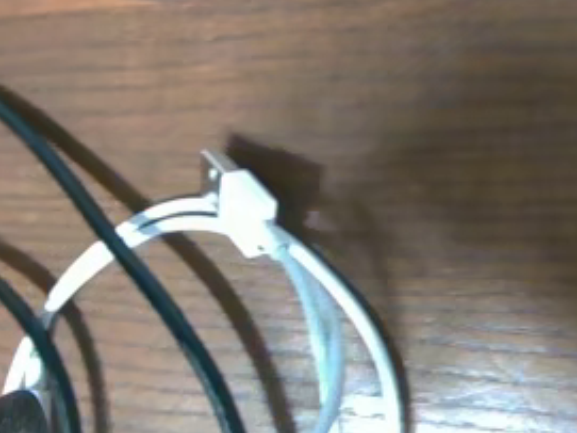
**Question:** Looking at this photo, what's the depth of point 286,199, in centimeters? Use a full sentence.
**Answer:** Relative to the camera, point 286,199 sits at a depth of 16.0 centimetres.

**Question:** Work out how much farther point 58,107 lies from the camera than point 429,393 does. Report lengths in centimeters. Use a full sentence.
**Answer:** The offset in depth of point 58,107 relative to point 429,393 is 4.6 centimetres.

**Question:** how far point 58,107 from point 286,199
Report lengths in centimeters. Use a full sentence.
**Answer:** As the crow flies, point 58,107 to point 286,199 is 7.1 centimetres.

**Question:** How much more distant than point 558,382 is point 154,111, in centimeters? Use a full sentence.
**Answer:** Subtracting the depth of point 558,382 from that of point 154,111 gives 4.4 centimetres.

